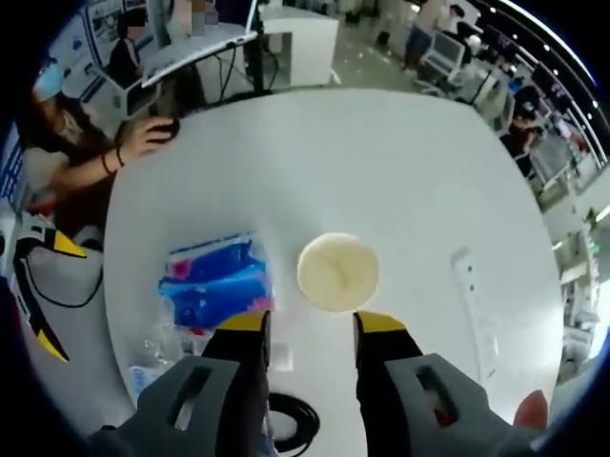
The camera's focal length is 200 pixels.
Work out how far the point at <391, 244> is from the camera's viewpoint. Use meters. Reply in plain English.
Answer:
Approximately 0.263 m.
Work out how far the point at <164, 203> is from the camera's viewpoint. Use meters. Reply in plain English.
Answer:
Approximately 0.262 m.
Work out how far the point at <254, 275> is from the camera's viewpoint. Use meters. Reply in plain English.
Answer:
Approximately 0.200 m.
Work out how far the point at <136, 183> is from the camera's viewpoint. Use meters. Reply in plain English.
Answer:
Approximately 0.274 m.
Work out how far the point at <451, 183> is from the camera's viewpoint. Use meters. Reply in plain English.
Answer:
Approximately 0.323 m.
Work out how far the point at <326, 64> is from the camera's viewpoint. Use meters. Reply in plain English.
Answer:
Approximately 1.400 m.
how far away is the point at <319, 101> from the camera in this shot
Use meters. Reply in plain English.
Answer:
About 0.384 m.
